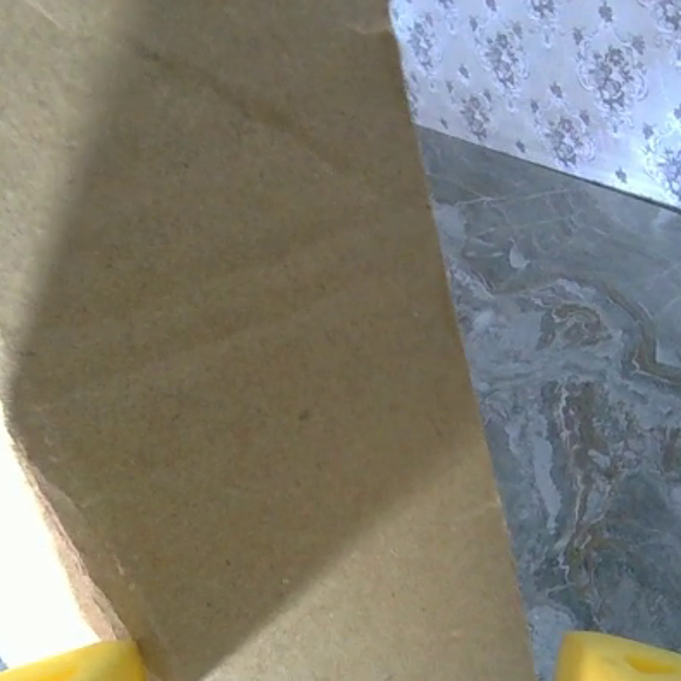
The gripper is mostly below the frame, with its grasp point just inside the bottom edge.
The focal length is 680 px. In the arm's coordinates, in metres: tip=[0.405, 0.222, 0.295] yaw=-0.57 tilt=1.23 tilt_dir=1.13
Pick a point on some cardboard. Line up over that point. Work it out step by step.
Cardboard: at (159, 207)
Spot straight below the gripper: (354, 672)
Offset right in the picture ≈ 0.001 m
Offset up in the picture ≈ 0.026 m
Picture right, in the arm's axes = (cos(yaw), sin(yaw)) = (cos(-0.57), sin(-0.57)) = (0.842, -0.540)
Picture up, in the arm's axes = (-sin(yaw), cos(yaw)) = (0.540, 0.842)
Move = offset right × picture right + offset up × picture up = 0.001 × (0.842, -0.540) + 0.026 × (0.540, 0.842) = (0.015, 0.021) m
Goal = tip + move = (0.405, 0.222) + (0.015, 0.021) = (0.420, 0.243) m
Distance to move = √(0.015² + 0.021²) = 0.026 m
Already lined up (within 0.02 m)? 0.026 ≥ 0.02, so no
